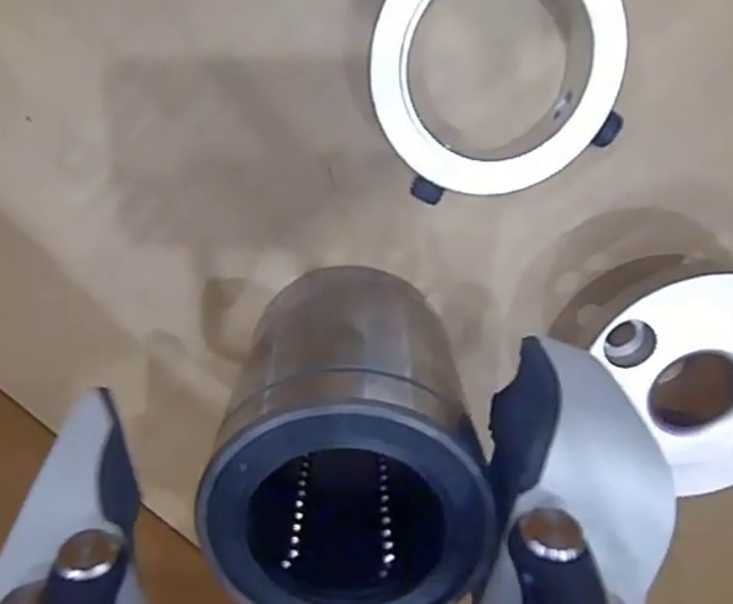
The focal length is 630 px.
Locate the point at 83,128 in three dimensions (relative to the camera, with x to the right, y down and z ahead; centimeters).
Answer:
(-6.5, -4.0, 14.4)

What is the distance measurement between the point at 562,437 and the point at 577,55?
0.083 m

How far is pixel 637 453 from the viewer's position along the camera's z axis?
91 mm

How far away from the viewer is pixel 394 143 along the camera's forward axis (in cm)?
13.3

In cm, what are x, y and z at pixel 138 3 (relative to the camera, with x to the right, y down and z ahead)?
(-4.9, -6.3, 13.7)

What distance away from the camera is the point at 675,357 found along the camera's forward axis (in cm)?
14.0

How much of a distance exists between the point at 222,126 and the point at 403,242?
0.049m

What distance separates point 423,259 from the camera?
15.5 centimetres

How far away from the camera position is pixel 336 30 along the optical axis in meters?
0.139

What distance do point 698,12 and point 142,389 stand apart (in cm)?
15.7

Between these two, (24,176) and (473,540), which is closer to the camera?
(473,540)

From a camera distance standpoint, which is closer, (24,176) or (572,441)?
(572,441)

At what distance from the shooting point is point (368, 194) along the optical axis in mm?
150

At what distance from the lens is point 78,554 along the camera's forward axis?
80 millimetres

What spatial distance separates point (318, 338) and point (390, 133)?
0.048 m

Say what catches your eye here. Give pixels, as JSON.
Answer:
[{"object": "metal cylinder", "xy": [344, 458]}, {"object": "flat silver ring", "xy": [388, 67]}]

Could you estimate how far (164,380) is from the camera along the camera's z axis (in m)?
0.165
